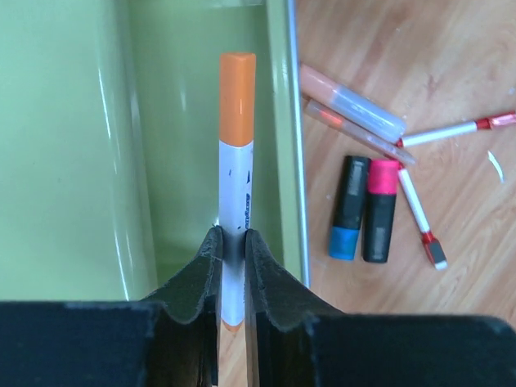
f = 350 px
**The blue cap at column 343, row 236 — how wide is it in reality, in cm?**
approximately 2.7 cm

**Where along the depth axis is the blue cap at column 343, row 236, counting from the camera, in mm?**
approximately 354 mm

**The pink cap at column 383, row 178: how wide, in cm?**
approximately 2.7 cm

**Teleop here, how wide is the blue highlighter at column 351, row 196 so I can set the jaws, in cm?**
approximately 2.6 cm

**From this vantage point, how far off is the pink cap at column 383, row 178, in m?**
approximately 0.342 m

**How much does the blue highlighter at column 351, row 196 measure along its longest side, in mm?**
approximately 105 mm

